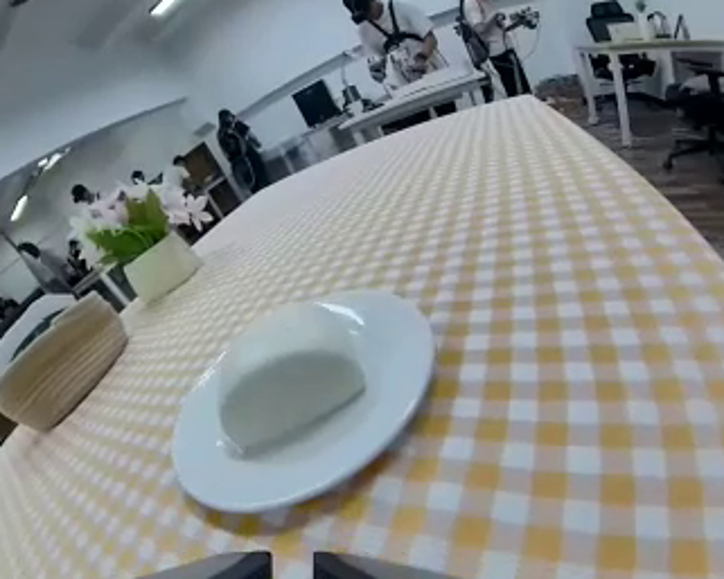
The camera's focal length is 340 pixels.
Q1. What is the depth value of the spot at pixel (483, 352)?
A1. 0.157m

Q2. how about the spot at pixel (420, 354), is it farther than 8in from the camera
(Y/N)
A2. N

